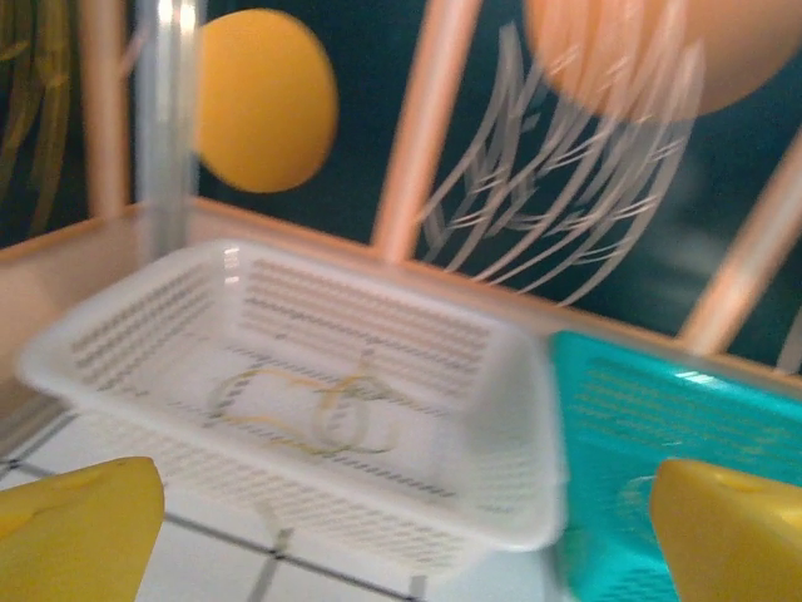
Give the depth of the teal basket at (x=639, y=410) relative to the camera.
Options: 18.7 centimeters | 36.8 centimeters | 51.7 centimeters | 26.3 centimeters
51.7 centimeters
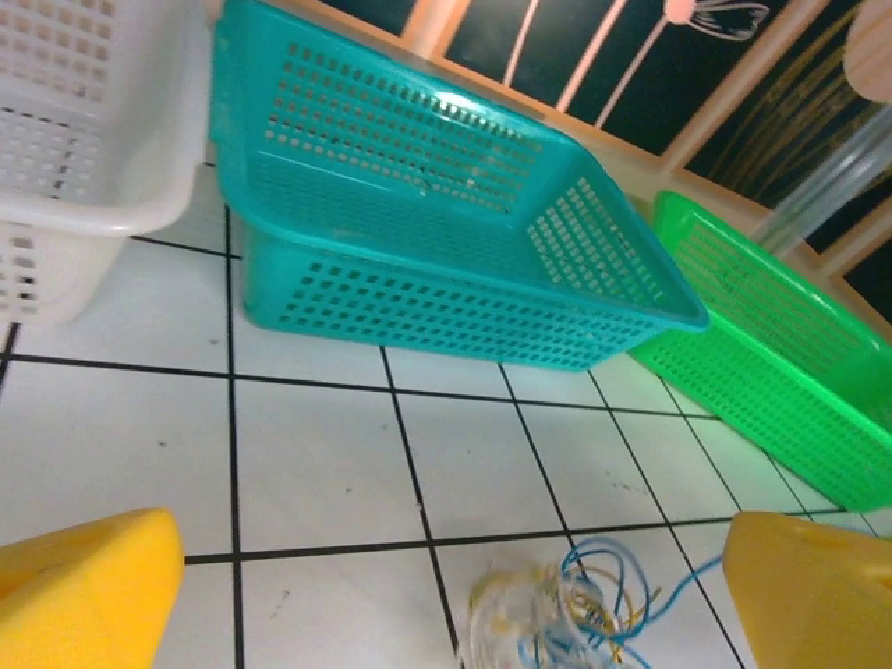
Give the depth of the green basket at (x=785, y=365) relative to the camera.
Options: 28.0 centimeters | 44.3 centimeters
44.3 centimeters
